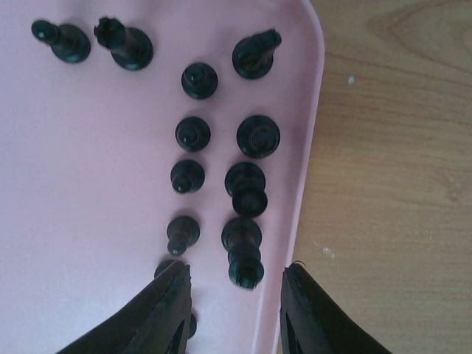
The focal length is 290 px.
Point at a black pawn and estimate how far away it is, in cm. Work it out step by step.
Position in the image: (68, 40)
Edges: (43, 20), (85, 58)
Span in the image = √((85 - 43)² + (58 - 20)²) = 57 px
Real span ≈ 2.1 cm
Distance = focal length × real span / span in the image = 290 × 2.1 / 57 = 10.7 cm
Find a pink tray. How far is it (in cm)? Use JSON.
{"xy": [91, 151], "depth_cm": 13.3}
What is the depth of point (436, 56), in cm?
13.1
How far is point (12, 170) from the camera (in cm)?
13.3
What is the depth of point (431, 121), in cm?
13.7
